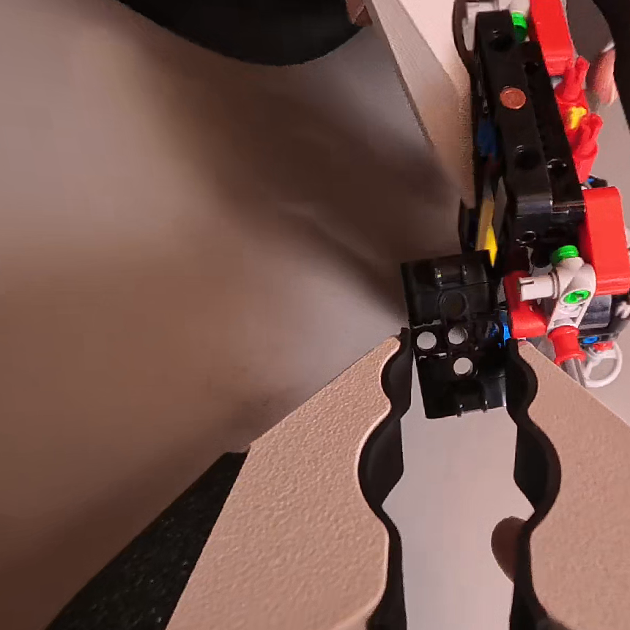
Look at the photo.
Depth-wise, point [324, 239] exceeds point [562, 376] by 0.139 meters.
From the camera's viewpoint, the farther of point [58, 567] and point [217, 313] is point [217, 313].
Point [226, 447] is at a depth of 0.201 meters.
Along the camera's viewing axis, point [38, 218] is 0.247 meters out.
The camera is separated from point [192, 236] by 0.244 meters.
The real-world distance between point [226, 447] and point [324, 239] is approximately 0.091 meters.
